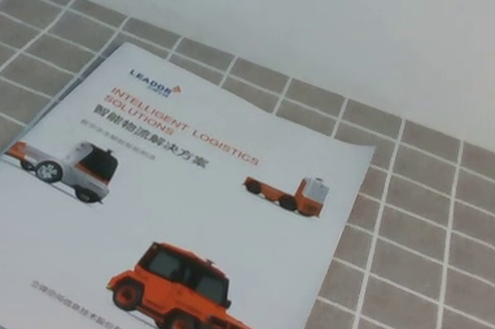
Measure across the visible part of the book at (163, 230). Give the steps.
Physical size ≈ 21.8 cm
Opposite edges: (6, 149), (311, 306)
Size in pixels = √((311 − 6)² + (306 − 149)²) = 343 px
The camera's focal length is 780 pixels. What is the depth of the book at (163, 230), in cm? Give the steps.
Depth = focal length × physical size / size in pixels = 780 × 21.8 / 343 = 49.6 cm
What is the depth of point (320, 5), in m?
0.63
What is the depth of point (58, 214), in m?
0.48
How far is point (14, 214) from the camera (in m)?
0.47
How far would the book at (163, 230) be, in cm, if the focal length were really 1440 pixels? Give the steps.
Depth = focal length × physical size / size in pixels = 1440 × 21.8 / 343 = 91.5 cm
